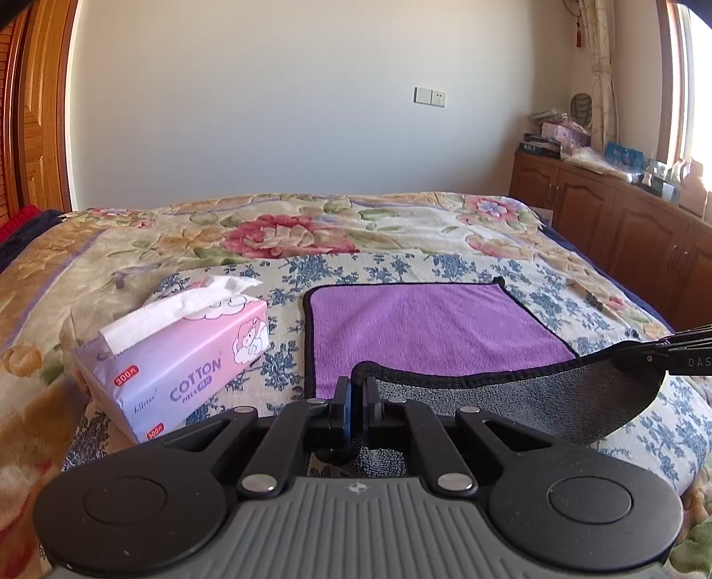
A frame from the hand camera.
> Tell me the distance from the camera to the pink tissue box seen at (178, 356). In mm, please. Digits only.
205
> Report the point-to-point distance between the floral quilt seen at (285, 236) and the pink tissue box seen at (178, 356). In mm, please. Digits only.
491
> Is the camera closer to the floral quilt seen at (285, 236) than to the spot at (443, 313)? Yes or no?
No
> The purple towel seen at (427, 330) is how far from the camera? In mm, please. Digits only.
352
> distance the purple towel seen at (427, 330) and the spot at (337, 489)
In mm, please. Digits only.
304
